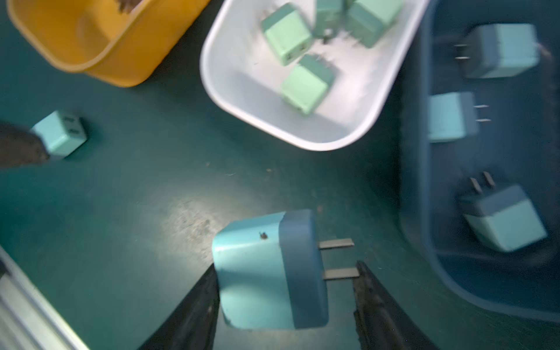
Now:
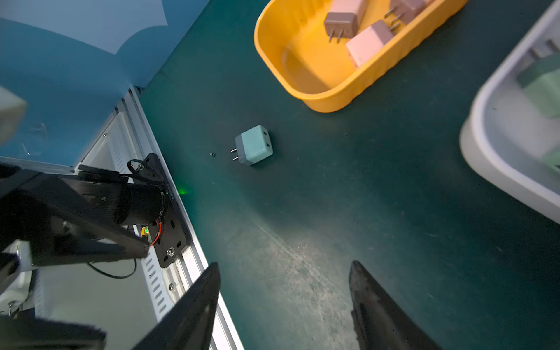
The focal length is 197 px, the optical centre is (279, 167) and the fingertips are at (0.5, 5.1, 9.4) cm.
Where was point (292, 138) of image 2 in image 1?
[107, 120]
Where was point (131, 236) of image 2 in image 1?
out of view
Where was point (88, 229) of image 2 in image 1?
out of view
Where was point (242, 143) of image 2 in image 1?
[41, 134]
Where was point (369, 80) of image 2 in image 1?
[163, 46]
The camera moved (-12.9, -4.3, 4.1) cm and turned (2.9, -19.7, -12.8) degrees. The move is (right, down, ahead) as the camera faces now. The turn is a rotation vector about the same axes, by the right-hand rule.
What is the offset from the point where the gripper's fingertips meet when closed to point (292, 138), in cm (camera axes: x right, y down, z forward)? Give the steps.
Same point in image 1: (107, 120)
Lens distortion: small
Without the rotation = (107, 120) rotated by (-2.9, 19.7, 12.8) degrees = (213, 115)
Parallax in x = 213 − 292 = -79 px
Pixels from centre = 213 − 279 = -66 px
Depth = (focal length × move right − pixels from centre × move ahead) ÷ parallax = (197 × (-12.9) − (-66) × 4.1) ÷ (-79) = (-2541.3 − (-270.6)) ÷ (-79) = -2270.7 ÷ (-79) = 28.7 cm
Right of the camera ≈ 2.0 cm
Down from the camera ≈ -3.9 cm
Offset = (right, down, depth) − fingertips = (2.0, -3.9, 28.7) − (0.5, 5.1, 9.4) = (1.5, -9.0, 19.3) cm
Is that point where the fingertips would close? no
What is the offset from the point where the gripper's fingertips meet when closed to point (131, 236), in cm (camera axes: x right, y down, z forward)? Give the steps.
Same point in image 1: out of view, so can't triangulate
Estimated depth ≈ 14.2 cm
Right of the camera ≈ -10.7 cm
Down from the camera ≈ 4.7 cm
Offset = (right, down, depth) − fingertips = (-10.7, 4.7, 14.2) − (0.5, 5.1, 9.4) = (-11.2, -0.4, 4.8) cm
Is that point where the fingertips would close? no
